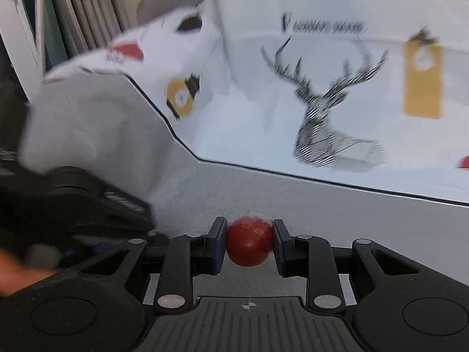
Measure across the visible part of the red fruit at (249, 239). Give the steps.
True span ≈ 2.4 cm
Edge pixels: (249, 216), (249, 266)
Apparent span = 266 - 216 = 50 px
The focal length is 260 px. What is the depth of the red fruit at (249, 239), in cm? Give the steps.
Depth = focal length * true span / apparent span = 260 * 2.4 / 50 = 12.5 cm
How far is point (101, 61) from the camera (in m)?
0.315
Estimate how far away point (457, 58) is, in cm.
26.9
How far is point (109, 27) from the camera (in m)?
0.680
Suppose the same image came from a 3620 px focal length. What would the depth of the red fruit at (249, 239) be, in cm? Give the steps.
Depth = focal length * true span / apparent span = 3620 * 2.4 / 50 = 173.8 cm
